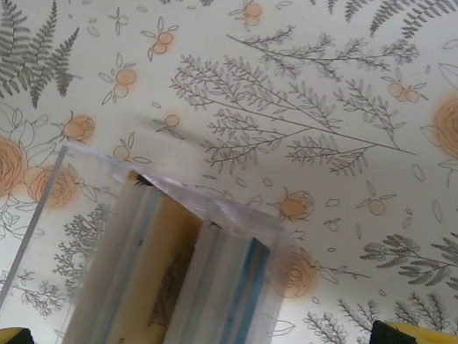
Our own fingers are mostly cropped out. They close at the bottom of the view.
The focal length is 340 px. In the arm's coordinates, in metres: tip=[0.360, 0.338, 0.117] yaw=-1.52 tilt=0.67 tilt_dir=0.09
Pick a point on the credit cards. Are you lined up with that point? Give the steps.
Credit cards: pixel (135, 308)
Going straight down, the gripper lands at: (205, 326)
Offset right in the image ≈ -0.027 m
Offset up in the image ≈ 0.007 m
Image right, in the arm's axes = (cos(yaw), sin(yaw)) = (cos(-1.52), sin(-1.52)) = (0.051, -0.999)
Image up, in the arm's axes = (-sin(yaw), cos(yaw)) = (0.999, 0.051)
Move = offset right * image right + offset up * image up = -0.027 * (0.051, -0.999) + 0.007 * (0.999, 0.051) = (0.006, 0.027) m
Goal = tip + move = (0.360, 0.338) + (0.006, 0.027) = (0.366, 0.365) m
Length of the move = sqrt(0.006^2 + 0.027^2) = 0.028 m
Lined up (within 0.02 m)? 0.028 >= 0.02, so no
